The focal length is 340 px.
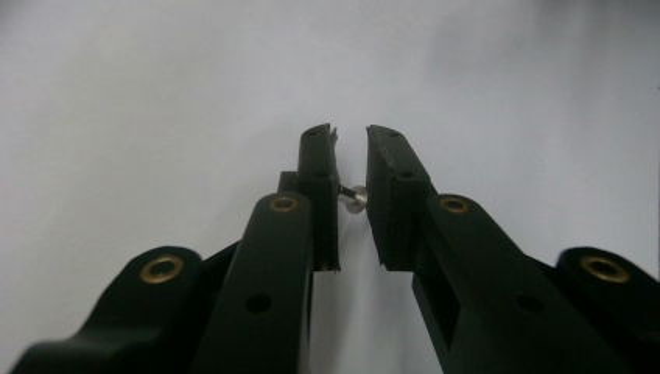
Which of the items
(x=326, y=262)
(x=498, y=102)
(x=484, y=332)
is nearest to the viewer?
(x=484, y=332)

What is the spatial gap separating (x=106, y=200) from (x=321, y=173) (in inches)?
3.24

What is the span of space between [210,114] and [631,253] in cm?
16.9

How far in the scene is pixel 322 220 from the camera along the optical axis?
0.088m

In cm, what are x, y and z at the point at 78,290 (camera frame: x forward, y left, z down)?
(10.8, 8.0, 3.4)

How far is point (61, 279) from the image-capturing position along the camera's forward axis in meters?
0.108

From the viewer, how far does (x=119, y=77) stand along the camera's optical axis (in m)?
0.133

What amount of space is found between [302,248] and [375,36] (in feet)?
0.388

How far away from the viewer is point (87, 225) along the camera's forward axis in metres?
0.114

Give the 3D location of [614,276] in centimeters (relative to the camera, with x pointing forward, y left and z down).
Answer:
(6.1, -5.3, 1.7)

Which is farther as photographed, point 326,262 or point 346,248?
point 346,248

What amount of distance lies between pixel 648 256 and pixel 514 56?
3.82 inches

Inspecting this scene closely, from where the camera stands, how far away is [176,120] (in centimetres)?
12.9

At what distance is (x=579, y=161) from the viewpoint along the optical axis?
139 millimetres

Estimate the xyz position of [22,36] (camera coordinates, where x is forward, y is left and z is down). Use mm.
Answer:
(136, 124, -61)

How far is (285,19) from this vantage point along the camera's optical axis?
5.85 inches

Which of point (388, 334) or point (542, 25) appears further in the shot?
point (542, 25)

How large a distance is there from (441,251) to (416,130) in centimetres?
7.8

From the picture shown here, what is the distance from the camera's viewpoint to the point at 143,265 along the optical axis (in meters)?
0.064

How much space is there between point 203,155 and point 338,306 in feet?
0.240

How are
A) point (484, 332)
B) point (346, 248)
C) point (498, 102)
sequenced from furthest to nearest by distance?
point (498, 102)
point (346, 248)
point (484, 332)

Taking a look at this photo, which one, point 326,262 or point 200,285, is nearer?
point 200,285

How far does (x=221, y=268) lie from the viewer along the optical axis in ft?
0.242
